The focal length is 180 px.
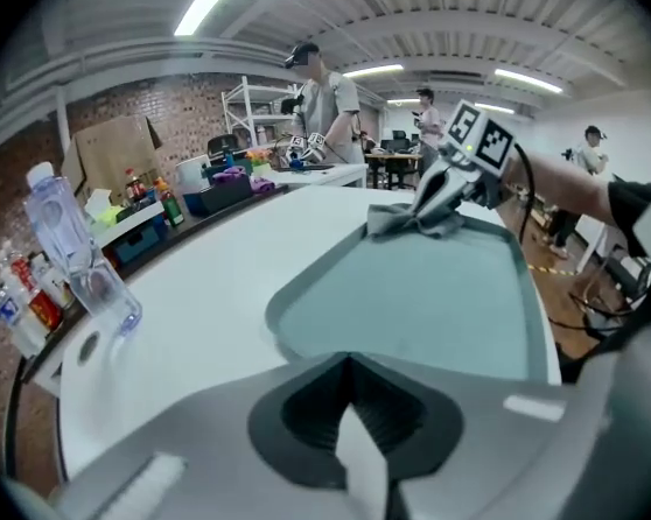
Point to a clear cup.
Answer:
(106, 300)

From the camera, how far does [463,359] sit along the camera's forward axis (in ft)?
0.329

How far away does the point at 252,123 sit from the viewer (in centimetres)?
181.9

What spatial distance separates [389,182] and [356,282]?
290.0 centimetres

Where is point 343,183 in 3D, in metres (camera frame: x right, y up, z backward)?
(0.088, 0.387, -0.845)

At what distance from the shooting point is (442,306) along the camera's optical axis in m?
0.144

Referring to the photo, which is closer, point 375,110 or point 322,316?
point 322,316

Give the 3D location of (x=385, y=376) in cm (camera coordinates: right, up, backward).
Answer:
(2.7, -5.4, -6.9)

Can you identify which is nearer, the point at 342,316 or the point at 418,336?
the point at 418,336

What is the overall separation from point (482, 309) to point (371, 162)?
2.912 meters

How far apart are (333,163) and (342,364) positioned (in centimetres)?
112.9

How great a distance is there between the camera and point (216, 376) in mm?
116

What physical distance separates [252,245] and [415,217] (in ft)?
0.896

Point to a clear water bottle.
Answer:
(55,222)

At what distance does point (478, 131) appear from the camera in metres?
0.134

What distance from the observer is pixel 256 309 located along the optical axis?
0.170m

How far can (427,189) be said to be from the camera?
0.261 m

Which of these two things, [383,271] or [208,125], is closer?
[383,271]

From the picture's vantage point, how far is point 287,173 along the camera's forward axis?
0.973 m
